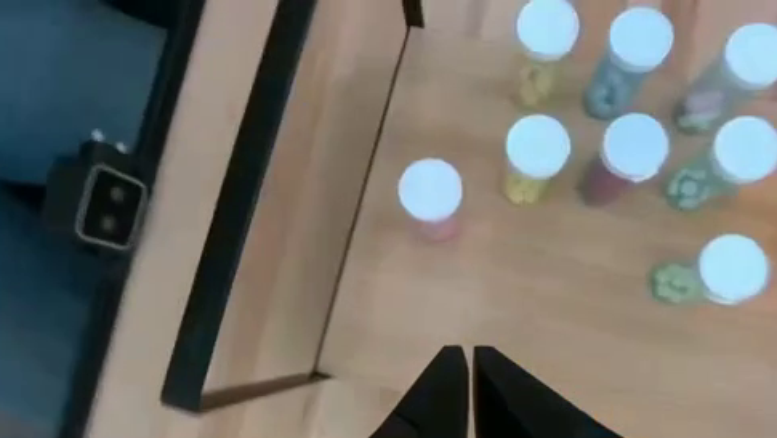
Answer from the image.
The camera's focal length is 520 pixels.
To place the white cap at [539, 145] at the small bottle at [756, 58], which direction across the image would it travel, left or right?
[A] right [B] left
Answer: [A]
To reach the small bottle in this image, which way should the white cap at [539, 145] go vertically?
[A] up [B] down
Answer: [A]
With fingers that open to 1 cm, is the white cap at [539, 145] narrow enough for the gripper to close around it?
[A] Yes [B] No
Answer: [B]
